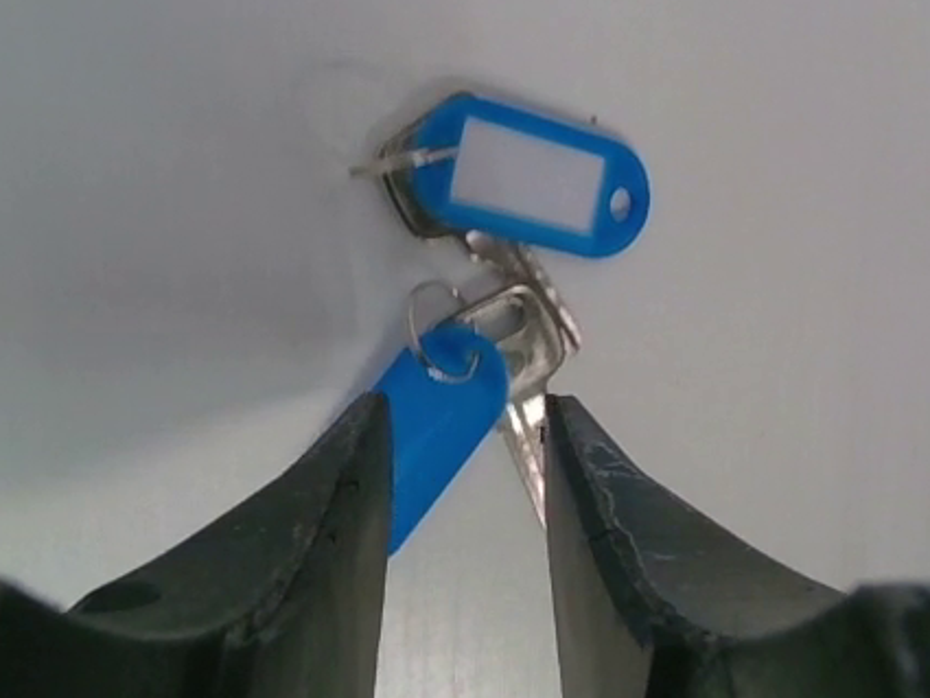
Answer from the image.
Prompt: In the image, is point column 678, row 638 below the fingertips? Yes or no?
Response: Yes.

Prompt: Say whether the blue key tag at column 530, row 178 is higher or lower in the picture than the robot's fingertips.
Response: In the picture, the blue key tag at column 530, row 178 appears higher than the robot's fingertips.

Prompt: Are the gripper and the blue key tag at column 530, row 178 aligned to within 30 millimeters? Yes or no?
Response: yes

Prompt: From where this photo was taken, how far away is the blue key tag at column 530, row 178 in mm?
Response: Somewhere near 167 millimeters.

